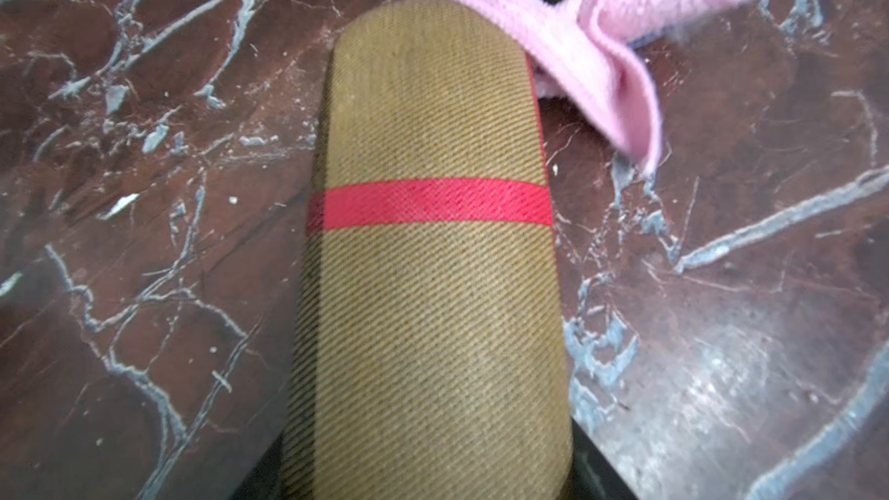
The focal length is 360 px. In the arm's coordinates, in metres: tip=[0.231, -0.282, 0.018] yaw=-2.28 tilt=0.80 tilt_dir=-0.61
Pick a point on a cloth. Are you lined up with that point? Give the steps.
Cloth: at (582, 43)
Where the gripper would land if it went straight down: (433, 408)
Error right in the picture ≈ 0.049 m
Error up in the picture ≈ 0.096 m
Picture right, in the arm's axes = (cos(yaw), sin(yaw)) = (cos(-2.28), sin(-2.28)) = (-0.651, -0.759)
Picture up, in the arm's axes = (-sin(yaw), cos(yaw)) = (0.759, -0.651)
Move = error right · picture right + error up · picture up = 0.049 · (-0.651, -0.759) + 0.096 · (0.759, -0.651) = (0.041, -0.100) m
Goal = tip + move = (0.231, -0.282) + (0.041, -0.100) = (0.272, -0.382) m
Length of the move = √(0.041² + (-0.100)²) = 0.108 m
Lined up (within 0.02 m)? 0.108 ≥ 0.02, so no
